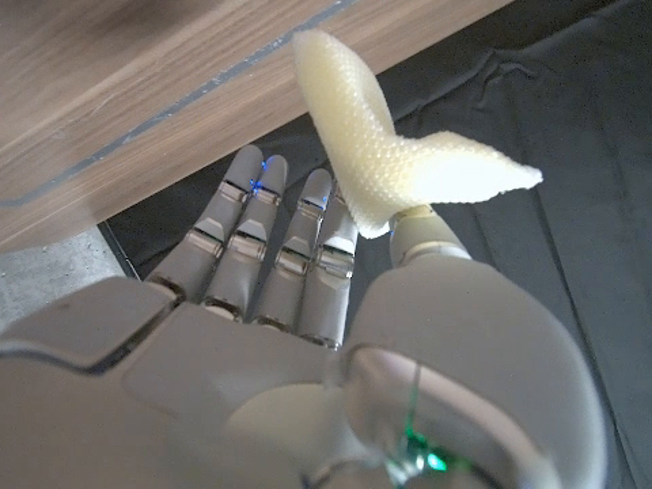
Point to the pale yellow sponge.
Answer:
(381, 159)

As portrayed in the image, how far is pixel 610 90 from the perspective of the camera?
504 millimetres

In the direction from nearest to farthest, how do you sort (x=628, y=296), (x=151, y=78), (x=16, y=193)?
1. (x=151, y=78)
2. (x=16, y=193)
3. (x=628, y=296)

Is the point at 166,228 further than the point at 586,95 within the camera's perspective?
Yes

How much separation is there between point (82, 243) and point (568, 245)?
949mm

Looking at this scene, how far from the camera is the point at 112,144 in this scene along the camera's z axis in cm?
30.7

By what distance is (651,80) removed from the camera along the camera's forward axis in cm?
49.9

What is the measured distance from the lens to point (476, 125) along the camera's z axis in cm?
52.5

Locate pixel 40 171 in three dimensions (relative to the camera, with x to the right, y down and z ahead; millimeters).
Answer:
(-298, -70, 286)

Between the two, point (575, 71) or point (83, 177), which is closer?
point (83, 177)

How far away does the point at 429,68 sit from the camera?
515 mm

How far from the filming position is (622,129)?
0.512 m

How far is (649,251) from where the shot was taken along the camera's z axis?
1.775ft

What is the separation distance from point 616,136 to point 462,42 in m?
0.265

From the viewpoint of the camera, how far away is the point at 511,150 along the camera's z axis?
1.730 feet

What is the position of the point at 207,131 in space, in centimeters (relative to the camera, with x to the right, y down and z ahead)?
(-16.3, -14.2, 40.0)

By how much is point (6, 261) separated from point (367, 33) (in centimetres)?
66.8

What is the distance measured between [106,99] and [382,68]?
41.2 cm
